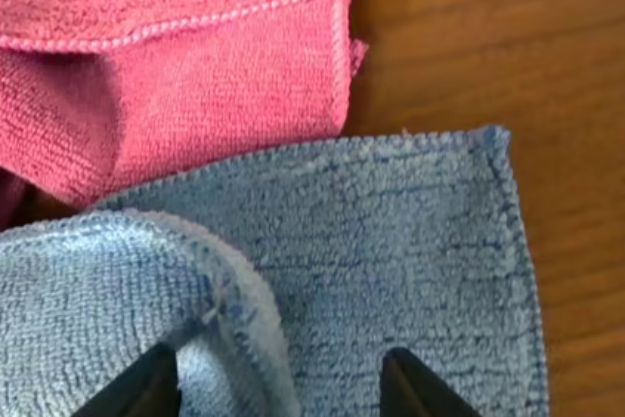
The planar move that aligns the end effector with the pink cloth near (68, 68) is 60 millimeters left and 51 millimeters up.
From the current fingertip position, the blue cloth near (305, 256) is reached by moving 7 millimeters right, 12 millimeters up and 30 millimeters forward.
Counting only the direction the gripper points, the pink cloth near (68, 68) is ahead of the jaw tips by 68 millimeters.
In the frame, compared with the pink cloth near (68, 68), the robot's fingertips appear lower.
